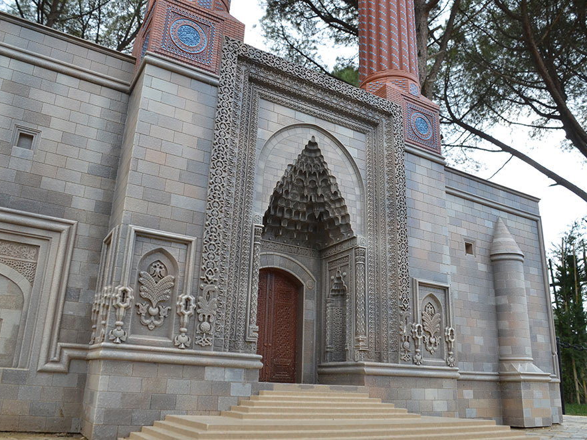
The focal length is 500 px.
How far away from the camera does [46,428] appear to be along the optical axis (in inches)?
219

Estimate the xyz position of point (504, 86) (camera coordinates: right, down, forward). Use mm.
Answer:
(5754, -3646, 13645)

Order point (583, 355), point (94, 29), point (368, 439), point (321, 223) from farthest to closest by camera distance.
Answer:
1. point (583, 355)
2. point (94, 29)
3. point (321, 223)
4. point (368, 439)

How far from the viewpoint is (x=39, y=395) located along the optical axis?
5592 mm

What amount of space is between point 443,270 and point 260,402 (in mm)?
4340

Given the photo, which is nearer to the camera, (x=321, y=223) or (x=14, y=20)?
(x=14, y=20)

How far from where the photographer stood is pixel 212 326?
19.9ft

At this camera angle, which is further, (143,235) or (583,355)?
(583,355)

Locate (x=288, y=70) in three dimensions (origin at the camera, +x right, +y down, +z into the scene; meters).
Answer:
(-0.07, -2.38, 7.94)

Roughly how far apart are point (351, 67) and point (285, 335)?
888 cm

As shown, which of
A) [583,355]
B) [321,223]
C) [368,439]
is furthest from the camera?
[583,355]

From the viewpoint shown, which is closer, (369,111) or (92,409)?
(92,409)

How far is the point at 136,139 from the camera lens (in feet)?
20.4

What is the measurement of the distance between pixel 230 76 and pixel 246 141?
97 cm

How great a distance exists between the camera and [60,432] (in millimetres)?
5597

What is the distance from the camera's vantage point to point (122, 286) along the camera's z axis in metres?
5.64

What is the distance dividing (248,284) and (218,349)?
3.32 feet

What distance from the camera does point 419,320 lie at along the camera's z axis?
799cm

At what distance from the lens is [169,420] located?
536cm

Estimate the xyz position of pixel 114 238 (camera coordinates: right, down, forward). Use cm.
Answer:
(-209, 22, 582)

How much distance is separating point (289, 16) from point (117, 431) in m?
12.0

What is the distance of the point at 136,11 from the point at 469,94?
9158mm

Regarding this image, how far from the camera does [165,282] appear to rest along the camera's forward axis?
235 inches
